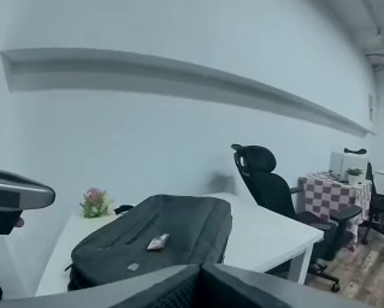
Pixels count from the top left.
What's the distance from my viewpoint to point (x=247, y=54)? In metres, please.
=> The camera is separated from point (x=247, y=54) by 1.133 m.
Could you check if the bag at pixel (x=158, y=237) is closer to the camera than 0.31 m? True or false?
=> False.
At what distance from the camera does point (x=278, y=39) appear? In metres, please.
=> The distance between the lens and point (x=278, y=39) is 1.286 m.
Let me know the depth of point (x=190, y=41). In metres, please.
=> The distance between the lens and point (x=190, y=41) is 0.949 m.
